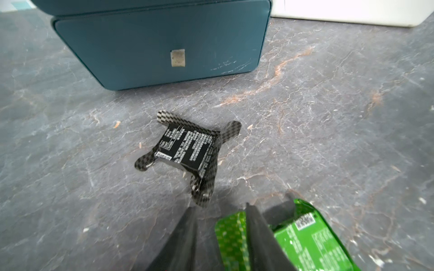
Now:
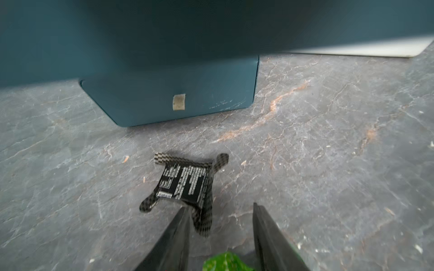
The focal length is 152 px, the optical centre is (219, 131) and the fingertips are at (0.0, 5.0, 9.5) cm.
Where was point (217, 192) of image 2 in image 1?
[224, 155]
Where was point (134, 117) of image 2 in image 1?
[125, 76]
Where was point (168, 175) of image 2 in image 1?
[170, 136]
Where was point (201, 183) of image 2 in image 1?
[205, 152]
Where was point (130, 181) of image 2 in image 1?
[124, 147]
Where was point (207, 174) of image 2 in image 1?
[213, 143]
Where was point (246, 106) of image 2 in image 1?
[250, 69]
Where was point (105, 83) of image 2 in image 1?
[88, 27]
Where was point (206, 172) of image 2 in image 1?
[212, 140]
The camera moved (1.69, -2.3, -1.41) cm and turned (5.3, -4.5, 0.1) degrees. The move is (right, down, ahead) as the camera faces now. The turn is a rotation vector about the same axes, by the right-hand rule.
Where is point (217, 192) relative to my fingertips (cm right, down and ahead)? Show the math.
In image 1: (224, 155)
Lens distortion: small, but non-square pixels can throw off triangulation
Depth ≈ 15.2 cm
Right of the camera ≈ -0.1 cm
Down from the camera ≈ 5.7 cm
Offset = (right, down, depth) - fingertips = (-0.1, 5.7, 15.2) - (0.0, 5.0, 9.5) = (-0.1, 0.7, 5.7) cm
Would the fingertips close on that exact spot? no
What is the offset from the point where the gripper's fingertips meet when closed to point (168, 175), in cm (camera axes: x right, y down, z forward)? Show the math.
In image 1: (170, 136)
Lens distortion: small, but non-square pixels can throw off triangulation
Depth ≈ 14.9 cm
Right of the camera ≈ -5.0 cm
Down from the camera ≈ 4.0 cm
Offset = (right, down, depth) - fingertips = (-5.0, 4.0, 14.9) - (0.0, 5.0, 9.5) = (-5.0, -1.0, 5.4) cm
Would the fingertips close on that exact spot? no
